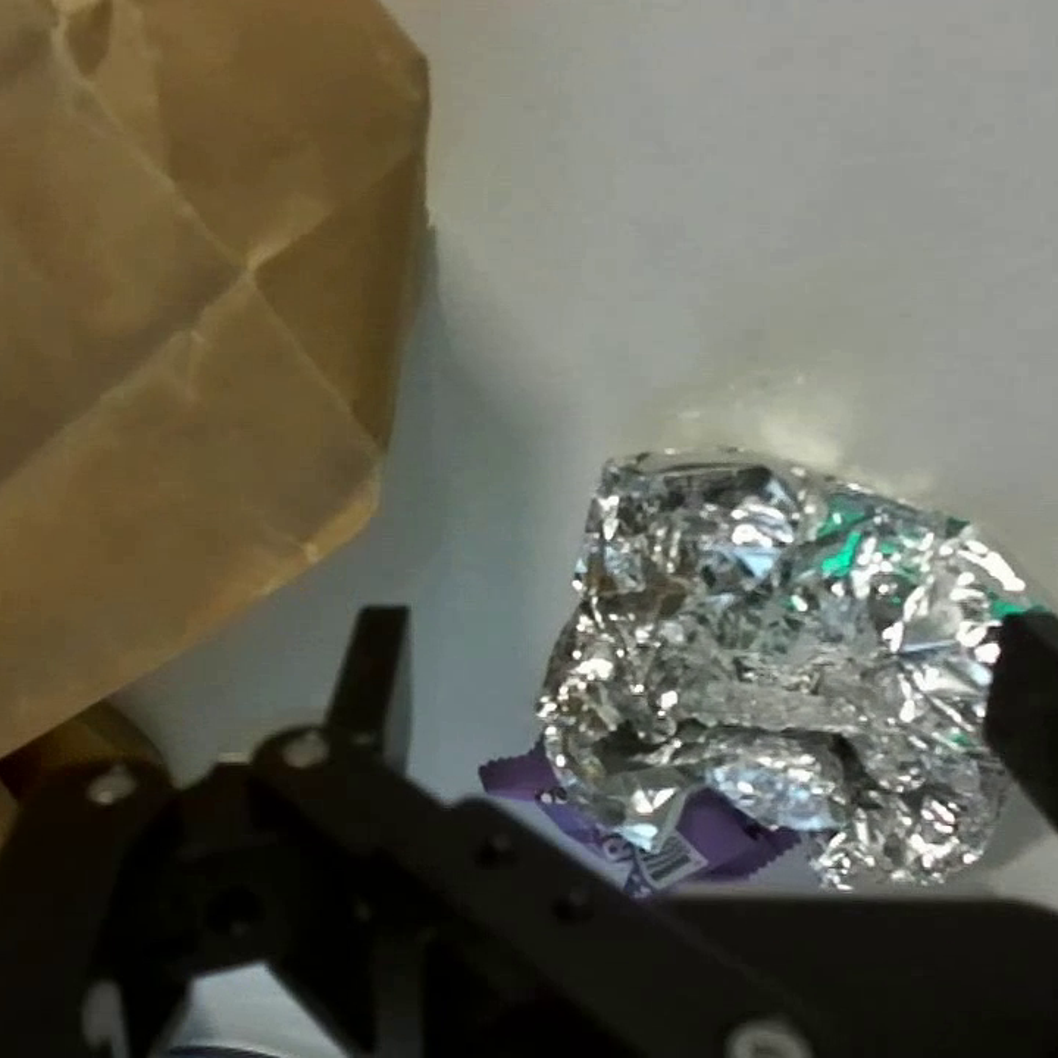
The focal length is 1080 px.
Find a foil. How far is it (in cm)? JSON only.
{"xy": [772, 663], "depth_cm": 21.1}
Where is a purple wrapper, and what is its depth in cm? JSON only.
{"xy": [719, 847], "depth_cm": 23.9}
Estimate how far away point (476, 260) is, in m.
0.222
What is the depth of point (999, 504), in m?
0.211
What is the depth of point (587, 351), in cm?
22.3
